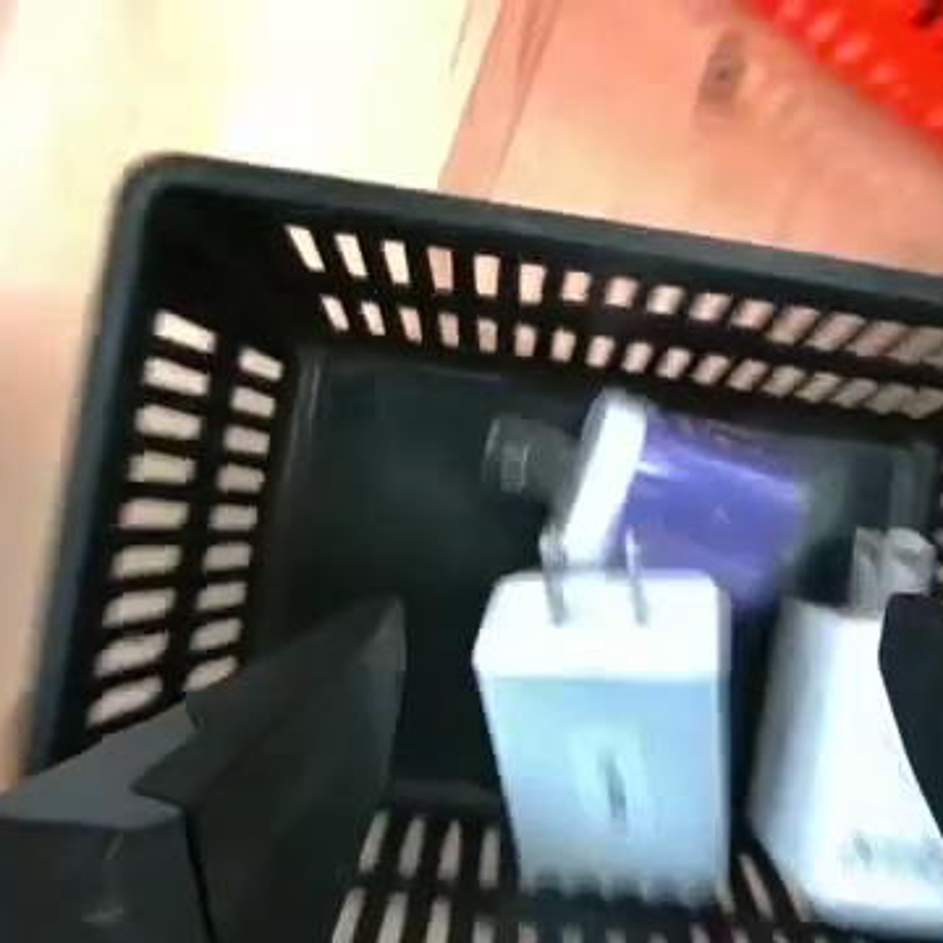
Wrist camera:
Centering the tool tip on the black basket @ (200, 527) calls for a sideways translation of 7.1 centimeters left.
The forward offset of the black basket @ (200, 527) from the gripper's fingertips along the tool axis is 3.0 centimeters.
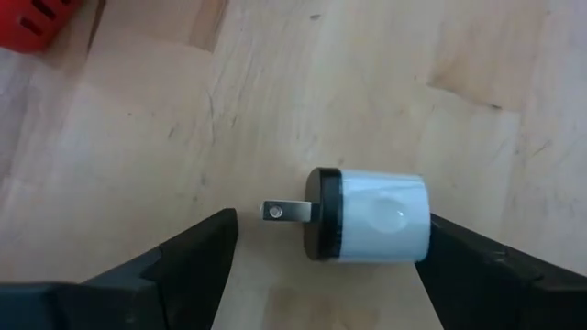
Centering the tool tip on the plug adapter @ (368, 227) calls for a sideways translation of 1.2 centimeters right.
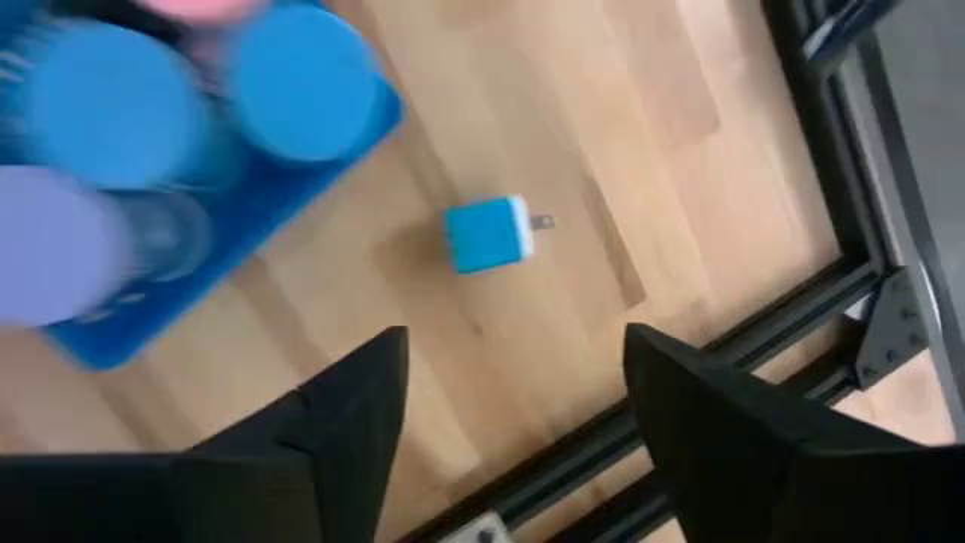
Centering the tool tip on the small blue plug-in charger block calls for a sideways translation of 0.6 centimeters left.
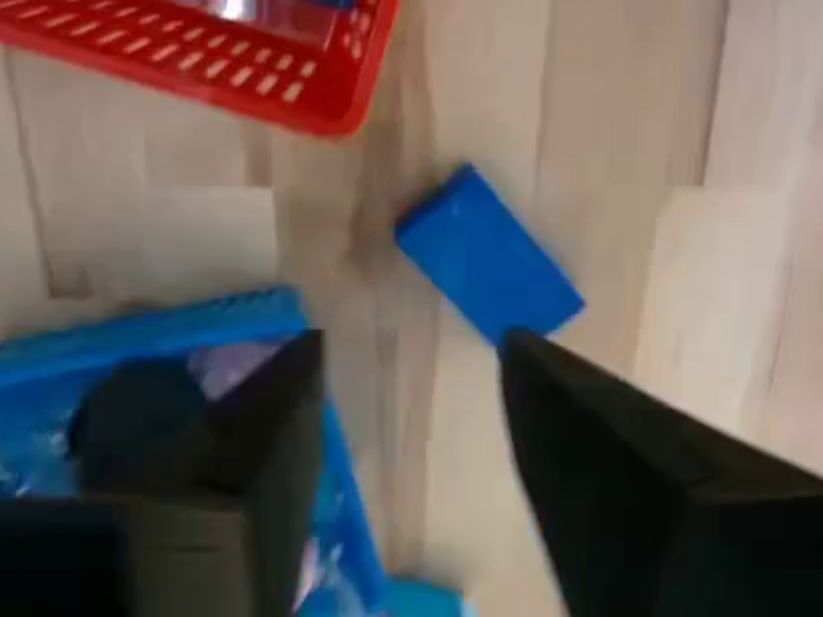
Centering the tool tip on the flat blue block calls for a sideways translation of 3.1 centimeters right.
